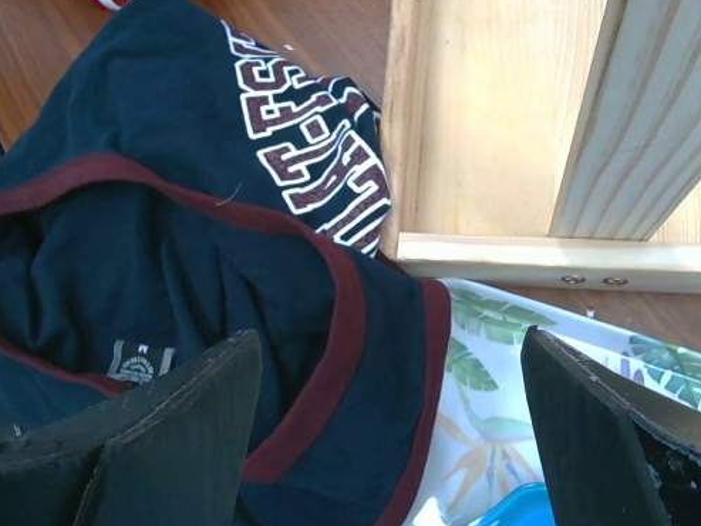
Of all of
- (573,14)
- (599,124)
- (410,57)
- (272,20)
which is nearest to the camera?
(599,124)

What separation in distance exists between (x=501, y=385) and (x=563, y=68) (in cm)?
20.1

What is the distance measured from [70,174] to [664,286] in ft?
1.114

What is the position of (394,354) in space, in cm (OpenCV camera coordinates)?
(2.0, 4.1, 24.7)

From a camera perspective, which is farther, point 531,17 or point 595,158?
point 531,17

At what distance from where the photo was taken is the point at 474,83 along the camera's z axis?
0.358m

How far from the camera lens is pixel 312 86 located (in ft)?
1.123

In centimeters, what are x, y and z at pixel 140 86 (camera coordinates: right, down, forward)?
(-11.6, -9.8, 32.1)

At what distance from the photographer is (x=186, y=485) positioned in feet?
0.322

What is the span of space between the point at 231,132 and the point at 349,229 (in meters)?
0.090

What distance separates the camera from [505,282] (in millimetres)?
310

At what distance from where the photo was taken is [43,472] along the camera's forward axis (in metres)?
0.060

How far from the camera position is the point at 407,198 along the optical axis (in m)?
0.318

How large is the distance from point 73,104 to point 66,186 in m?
0.048

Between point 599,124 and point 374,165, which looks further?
point 374,165

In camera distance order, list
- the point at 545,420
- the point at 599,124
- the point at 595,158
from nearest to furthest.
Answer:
the point at 545,420 < the point at 599,124 < the point at 595,158

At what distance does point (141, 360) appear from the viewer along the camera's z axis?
1.122 ft

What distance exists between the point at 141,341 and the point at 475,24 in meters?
0.293

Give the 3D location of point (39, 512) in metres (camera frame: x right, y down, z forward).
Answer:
(-0.032, 0.026, 0.059)

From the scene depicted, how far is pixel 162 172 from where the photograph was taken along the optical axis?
30.4 centimetres

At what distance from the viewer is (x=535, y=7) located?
36.0cm

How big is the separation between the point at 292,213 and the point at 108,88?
0.433 ft
